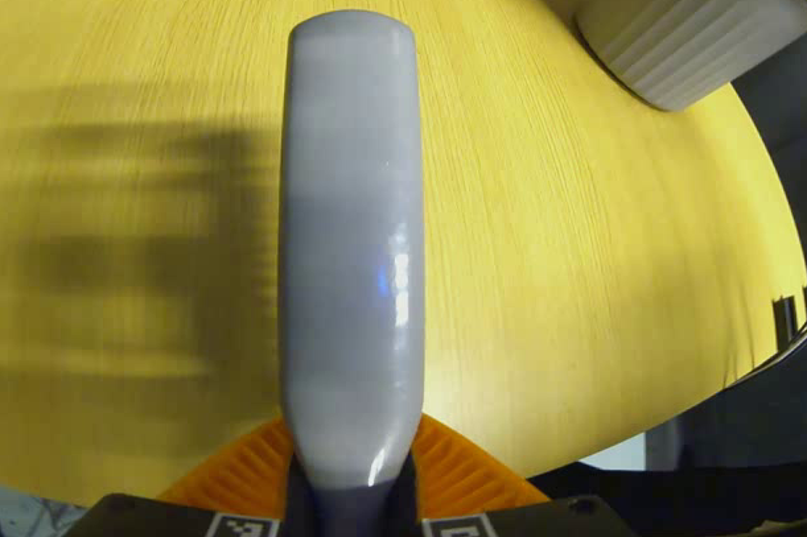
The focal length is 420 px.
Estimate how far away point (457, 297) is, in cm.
22.1
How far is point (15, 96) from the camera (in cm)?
19.7
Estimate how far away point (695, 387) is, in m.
0.24
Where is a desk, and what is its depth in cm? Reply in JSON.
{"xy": [568, 265], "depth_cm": 24.8}
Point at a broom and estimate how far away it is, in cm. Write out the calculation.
Position in the image: (351, 239)
Edge pixels: (281, 348), (424, 348)
Apparent span = 424 - 281 = 143 px
Real span: about 3.5 cm
Depth = focal length * real span / apparent span = 420 * 3.5 / 143 = 10.3 cm
